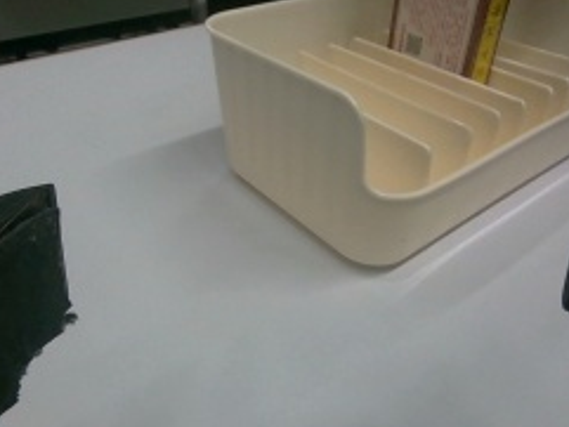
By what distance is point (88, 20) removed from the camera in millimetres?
1723

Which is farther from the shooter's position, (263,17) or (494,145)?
(263,17)

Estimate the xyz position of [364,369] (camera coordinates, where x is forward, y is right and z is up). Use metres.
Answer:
(0.212, 0.032, -0.063)

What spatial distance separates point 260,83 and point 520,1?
21.8 cm

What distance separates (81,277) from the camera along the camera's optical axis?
0.246m

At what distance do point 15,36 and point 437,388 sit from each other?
1811mm

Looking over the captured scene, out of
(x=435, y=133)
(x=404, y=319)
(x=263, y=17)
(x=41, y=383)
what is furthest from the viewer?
(x=263, y=17)

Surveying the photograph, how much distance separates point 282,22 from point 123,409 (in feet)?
0.728

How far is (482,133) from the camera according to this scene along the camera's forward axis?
0.261 m

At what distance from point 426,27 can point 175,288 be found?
212 millimetres

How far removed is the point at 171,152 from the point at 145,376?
172 millimetres

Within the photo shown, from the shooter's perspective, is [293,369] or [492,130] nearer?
[293,369]

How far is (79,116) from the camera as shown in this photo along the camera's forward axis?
37.5 cm

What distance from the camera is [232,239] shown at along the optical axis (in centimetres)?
27.2

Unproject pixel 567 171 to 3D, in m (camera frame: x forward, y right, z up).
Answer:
(0.335, 0.183, 0.028)

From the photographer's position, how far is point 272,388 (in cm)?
20.4

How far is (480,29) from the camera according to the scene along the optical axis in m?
0.281

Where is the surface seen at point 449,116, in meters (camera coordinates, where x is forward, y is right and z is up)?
(0.273, 0.088, 0.051)

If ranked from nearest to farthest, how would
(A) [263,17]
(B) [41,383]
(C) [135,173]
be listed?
(B) [41,383] → (A) [263,17] → (C) [135,173]

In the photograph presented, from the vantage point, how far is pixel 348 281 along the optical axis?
250 mm

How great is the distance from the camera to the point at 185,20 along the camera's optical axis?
1927mm

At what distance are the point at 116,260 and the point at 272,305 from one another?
0.274ft

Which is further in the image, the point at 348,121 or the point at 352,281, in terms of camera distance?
the point at 352,281
